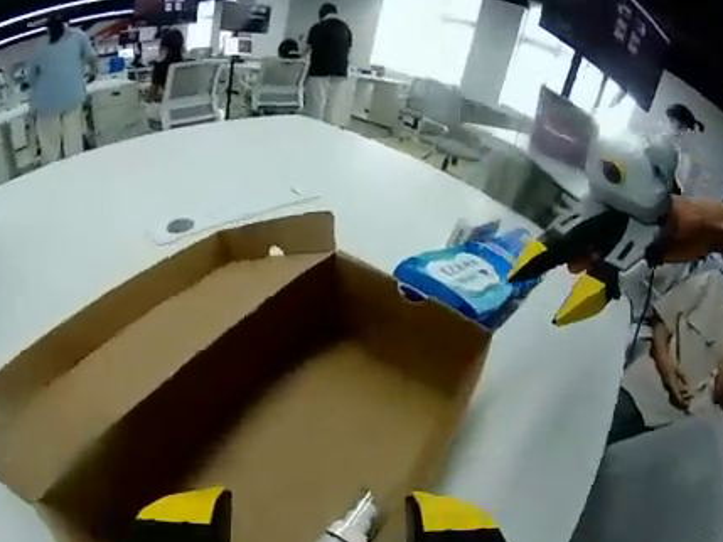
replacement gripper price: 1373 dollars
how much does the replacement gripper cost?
the replacement gripper costs 1373 dollars.
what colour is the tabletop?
white
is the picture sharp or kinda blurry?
kinda blurry
How far is the open cardboard shoe box near (270, 398) to the blue wipes pack near (459, 273)?
26.6 cm
Tell me how far into the scene the blue wipes pack near (459, 273) sits, measured from the camera.
42.2 cm
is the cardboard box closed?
no, it's open
How far off is the open cardboard shoe box near (270, 398) from whoever took this picture?
27.0 cm
